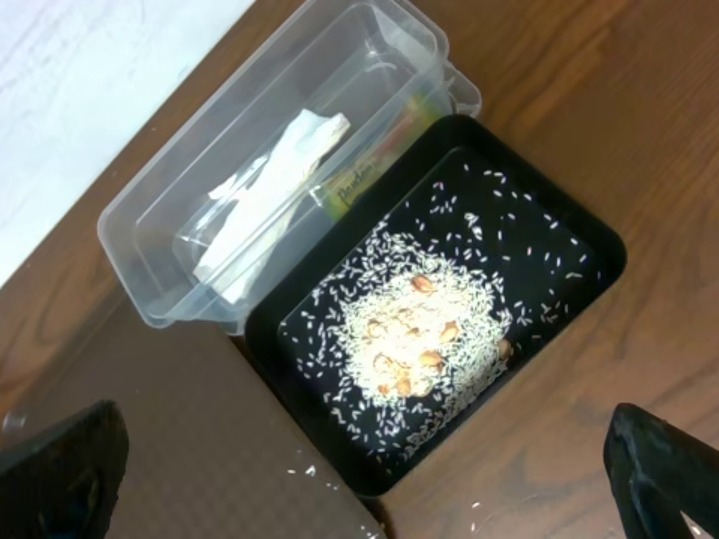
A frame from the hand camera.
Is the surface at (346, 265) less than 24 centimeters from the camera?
Nope
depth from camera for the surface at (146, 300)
39.6 centimeters
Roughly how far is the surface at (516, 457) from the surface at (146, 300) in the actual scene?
31.6 centimeters
